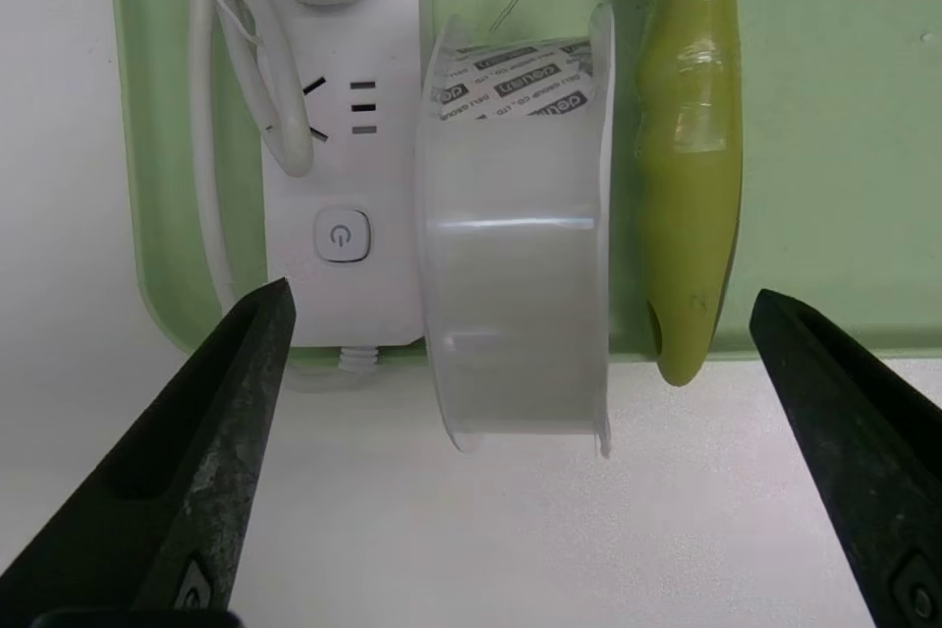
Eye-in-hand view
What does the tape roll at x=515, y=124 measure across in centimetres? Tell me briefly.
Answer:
Something like 3.4 centimetres.
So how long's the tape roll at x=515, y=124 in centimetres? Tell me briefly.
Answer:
Probably 8.3 centimetres.
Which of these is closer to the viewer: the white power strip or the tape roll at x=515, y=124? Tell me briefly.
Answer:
Looks like the tape roll.
